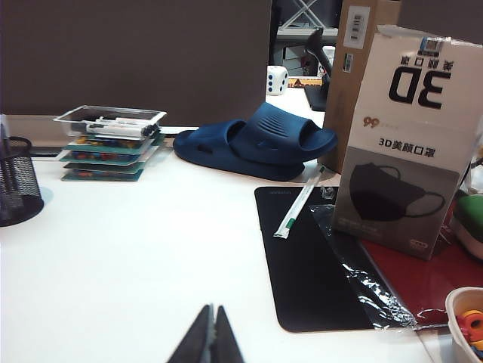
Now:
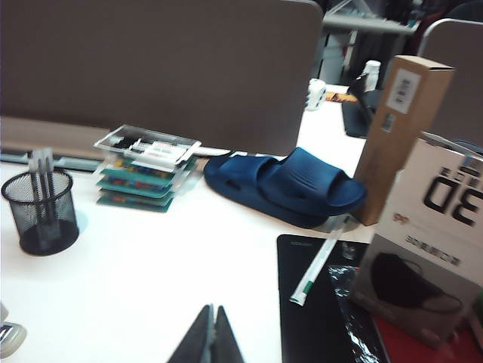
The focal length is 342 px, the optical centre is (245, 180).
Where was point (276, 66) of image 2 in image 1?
[234, 32]
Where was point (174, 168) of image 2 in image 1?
[141, 136]
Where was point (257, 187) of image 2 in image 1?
[229, 146]
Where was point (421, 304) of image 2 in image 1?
[404, 211]
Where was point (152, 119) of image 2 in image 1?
[114, 101]
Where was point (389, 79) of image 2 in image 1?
[342, 22]
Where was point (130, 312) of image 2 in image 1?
[104, 264]
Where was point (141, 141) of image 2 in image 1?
[103, 118]
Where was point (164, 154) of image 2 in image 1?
[129, 125]
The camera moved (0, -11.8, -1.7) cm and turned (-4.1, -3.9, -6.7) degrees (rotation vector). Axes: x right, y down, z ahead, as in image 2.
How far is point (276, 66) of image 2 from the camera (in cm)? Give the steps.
Match in image 1: (234, 32)
Lens distortion: small
Corrected for the turn = (234, 32) rotated by (4.1, 3.9, 6.7) degrees = (277, 3)
Shift in y = 3 − 66 = -63 px
Pixels from centre = 3 − 180 = -177 px
Depth = (focal length × move down − pixels from centre × move ahead) ÷ shift = (342 × (-11.8) − (-177) × (-1.7)) ÷ (-63) = (-4035.6 − 300.9) ÷ (-63) = -4336.5 ÷ (-63) = 68.8 cm
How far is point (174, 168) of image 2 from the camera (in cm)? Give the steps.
Match in image 1: (141, 136)
Lens distortion: small
Corrected for the turn = (141, 136) rotated by (4.1, 3.9, 6.7) degrees = (172, 101)
Shift in y = 101 − 168 = -67 px
Pixels from centre = 101 − 180 = -79 px
Depth = (focal length × move down − pixels from centre × move ahead) ÷ shift = (342 × (-11.8) − (-79) × (-1.7)) ÷ (-67) = (-4035.6 − 134.3) ÷ (-67) = -4169.9 ÷ (-67) = 62.2 cm
